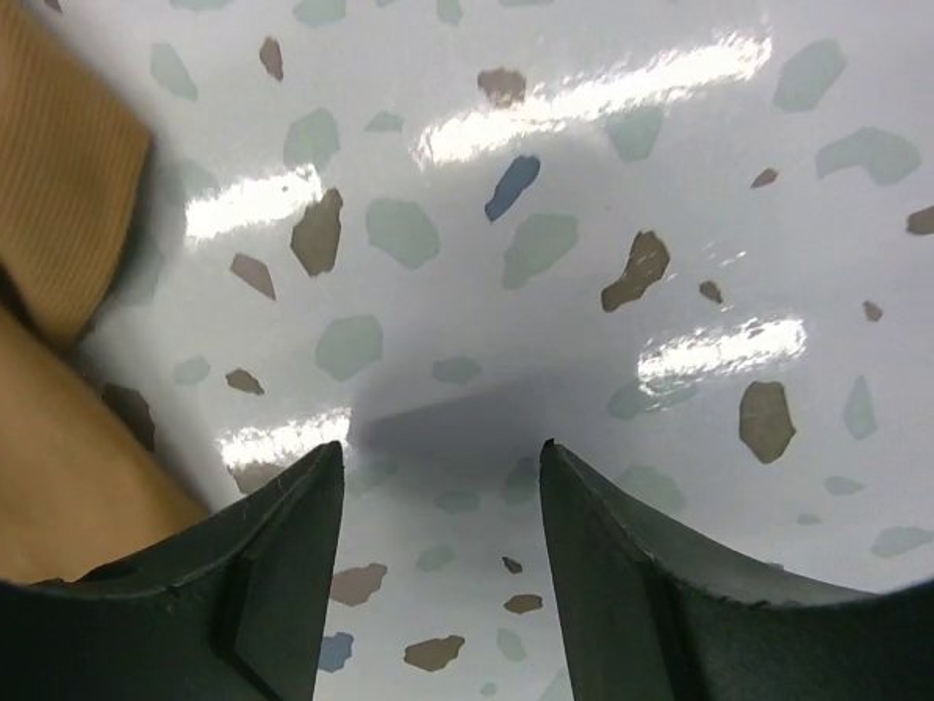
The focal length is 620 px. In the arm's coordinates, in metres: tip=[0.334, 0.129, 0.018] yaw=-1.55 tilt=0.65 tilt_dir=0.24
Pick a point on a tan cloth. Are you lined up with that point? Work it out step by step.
Tan cloth: at (46, 488)
Going straight down, the gripper lands at: (445, 447)
Gap right in the picture ≈ -0.103 m
Gap up in the picture ≈ -0.012 m
Picture right, in the arm's axes = (cos(yaw), sin(yaw)) = (cos(-1.55), sin(-1.55)) = (0.021, -1.000)
Picture up, in the arm's axes = (-sin(yaw), cos(yaw)) = (1.000, 0.021)
Move = gap right × picture right + gap up × picture up = -0.103 × (0.021, -1.000) + (-0.012) × (1.000, 0.021) = (-0.014, 0.103) m
New position = tip + move = (0.334, 0.129) + (-0.014, 0.103) = (0.320, 0.232) m
Distance to move = √((-0.014)² + 0.103²) = 0.104 m
Lined up (within 0.02 m)? 0.104 ≥ 0.02, so no
